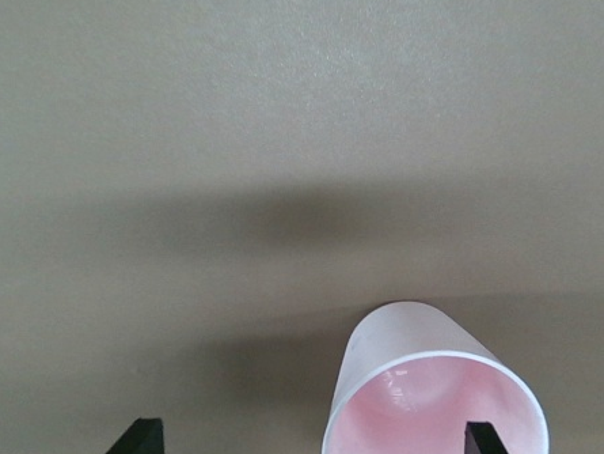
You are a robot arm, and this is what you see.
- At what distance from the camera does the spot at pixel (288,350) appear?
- ~248 millimeters.
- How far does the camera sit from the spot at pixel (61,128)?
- ~234 millimeters.
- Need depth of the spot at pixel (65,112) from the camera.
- ~233 millimeters.
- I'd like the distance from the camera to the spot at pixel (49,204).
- ~240 millimeters.
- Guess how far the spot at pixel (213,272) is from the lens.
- ~243 millimeters.
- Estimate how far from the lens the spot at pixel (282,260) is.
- ~240 millimeters.
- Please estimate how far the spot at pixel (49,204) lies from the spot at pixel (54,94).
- ~47 millimeters.
